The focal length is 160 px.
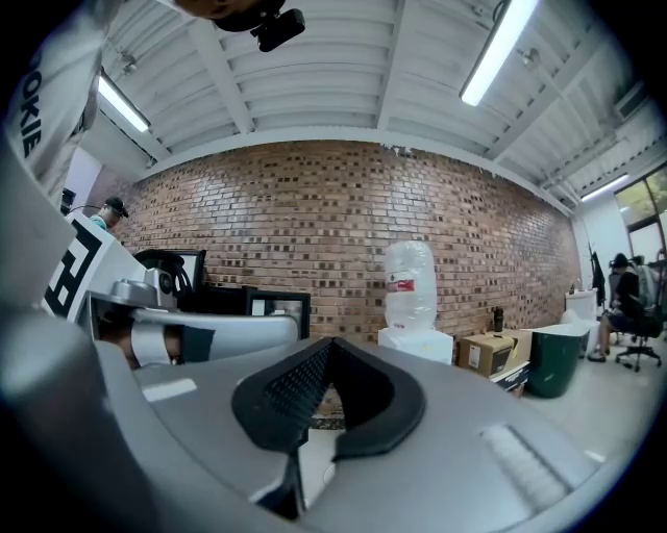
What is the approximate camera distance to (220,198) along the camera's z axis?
1147 millimetres

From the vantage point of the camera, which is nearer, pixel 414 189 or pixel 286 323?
pixel 286 323

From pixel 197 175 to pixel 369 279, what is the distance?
1963mm

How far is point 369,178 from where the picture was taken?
1.184 meters

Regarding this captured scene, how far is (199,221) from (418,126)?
2476 millimetres

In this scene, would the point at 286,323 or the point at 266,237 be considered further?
the point at 266,237

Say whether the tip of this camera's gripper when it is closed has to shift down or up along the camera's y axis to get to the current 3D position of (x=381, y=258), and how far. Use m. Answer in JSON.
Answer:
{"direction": "up", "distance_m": 0.079}

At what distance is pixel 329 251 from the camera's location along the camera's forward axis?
1.067 meters

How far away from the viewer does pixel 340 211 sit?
44.17 inches

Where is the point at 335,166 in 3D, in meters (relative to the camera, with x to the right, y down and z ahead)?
(0.008, -0.812, 1.203)

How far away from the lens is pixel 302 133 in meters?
1.282

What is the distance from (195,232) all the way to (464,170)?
2698 millimetres

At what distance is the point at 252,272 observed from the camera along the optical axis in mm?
1034

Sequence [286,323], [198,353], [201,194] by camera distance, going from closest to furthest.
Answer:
1. [198,353]
2. [286,323]
3. [201,194]

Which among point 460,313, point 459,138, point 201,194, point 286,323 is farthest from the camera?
point 459,138

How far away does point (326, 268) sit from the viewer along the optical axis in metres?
1.046

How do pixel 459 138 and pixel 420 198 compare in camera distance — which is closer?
pixel 420 198

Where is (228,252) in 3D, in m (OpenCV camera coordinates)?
(-0.794, -0.075, 1.058)

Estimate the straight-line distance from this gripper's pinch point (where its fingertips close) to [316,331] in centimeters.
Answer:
95.5

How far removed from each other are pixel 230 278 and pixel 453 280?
1.674 metres

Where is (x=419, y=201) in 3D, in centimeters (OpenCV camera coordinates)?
(70.2, -50.2, 115.5)

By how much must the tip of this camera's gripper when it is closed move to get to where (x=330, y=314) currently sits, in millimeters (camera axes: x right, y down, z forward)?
(-14, 288, 883)

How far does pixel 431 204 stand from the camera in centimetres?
115.3

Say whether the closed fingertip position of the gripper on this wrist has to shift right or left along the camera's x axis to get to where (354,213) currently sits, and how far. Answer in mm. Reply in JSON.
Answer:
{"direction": "right", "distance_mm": 159}

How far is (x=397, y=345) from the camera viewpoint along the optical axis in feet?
1.902

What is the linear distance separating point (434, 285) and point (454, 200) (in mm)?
1051

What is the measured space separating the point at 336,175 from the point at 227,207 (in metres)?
0.938
